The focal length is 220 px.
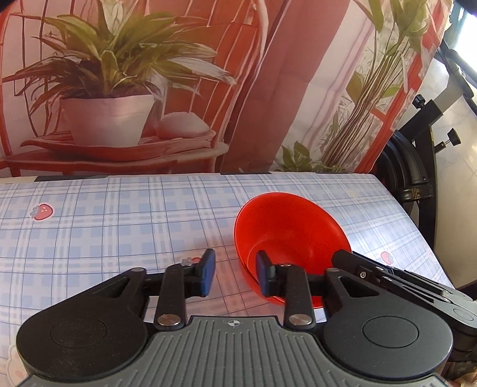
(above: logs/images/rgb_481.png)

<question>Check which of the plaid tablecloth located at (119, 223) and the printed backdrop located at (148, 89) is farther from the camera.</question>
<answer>the printed backdrop</answer>
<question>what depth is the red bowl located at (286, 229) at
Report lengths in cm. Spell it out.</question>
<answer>twenty-one centimetres</answer>
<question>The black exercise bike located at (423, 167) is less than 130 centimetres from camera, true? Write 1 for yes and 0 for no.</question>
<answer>1</answer>
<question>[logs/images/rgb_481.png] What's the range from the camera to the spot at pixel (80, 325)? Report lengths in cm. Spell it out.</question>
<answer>five centimetres</answer>
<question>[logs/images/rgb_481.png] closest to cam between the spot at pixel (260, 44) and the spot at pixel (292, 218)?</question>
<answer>the spot at pixel (292, 218)</answer>
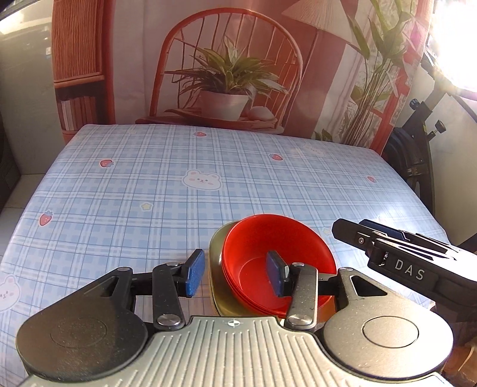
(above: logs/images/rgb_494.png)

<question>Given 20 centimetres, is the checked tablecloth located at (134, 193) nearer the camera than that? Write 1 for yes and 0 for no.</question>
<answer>0</answer>
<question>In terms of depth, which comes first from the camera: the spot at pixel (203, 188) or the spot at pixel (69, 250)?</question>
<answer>the spot at pixel (69, 250)</answer>
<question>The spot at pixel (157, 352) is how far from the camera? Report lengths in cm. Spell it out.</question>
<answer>five centimetres</answer>
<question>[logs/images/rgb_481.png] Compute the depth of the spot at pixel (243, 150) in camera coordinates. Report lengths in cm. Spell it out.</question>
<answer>forty-three centimetres</answer>
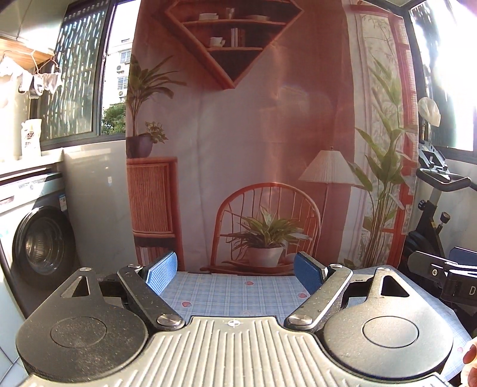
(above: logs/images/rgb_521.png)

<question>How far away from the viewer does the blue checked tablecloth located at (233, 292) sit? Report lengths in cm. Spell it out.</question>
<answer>sixty-six centimetres</answer>
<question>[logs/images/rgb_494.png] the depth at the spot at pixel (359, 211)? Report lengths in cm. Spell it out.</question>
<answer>thirty-nine centimetres</answer>
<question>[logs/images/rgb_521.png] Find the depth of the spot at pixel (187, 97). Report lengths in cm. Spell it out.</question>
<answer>sixty-nine centimetres</answer>
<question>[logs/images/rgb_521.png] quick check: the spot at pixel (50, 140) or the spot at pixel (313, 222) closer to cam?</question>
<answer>the spot at pixel (313, 222)</answer>
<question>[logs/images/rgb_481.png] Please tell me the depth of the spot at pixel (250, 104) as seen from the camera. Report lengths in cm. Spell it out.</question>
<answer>thirty-five centimetres</answer>
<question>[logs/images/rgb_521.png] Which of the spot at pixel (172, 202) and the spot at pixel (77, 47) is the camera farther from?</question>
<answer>the spot at pixel (77, 47)</answer>
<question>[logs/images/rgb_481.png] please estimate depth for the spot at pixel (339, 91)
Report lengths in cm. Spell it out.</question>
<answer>thirty-seven centimetres</answer>
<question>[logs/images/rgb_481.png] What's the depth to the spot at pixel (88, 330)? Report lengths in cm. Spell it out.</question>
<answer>five centimetres</answer>
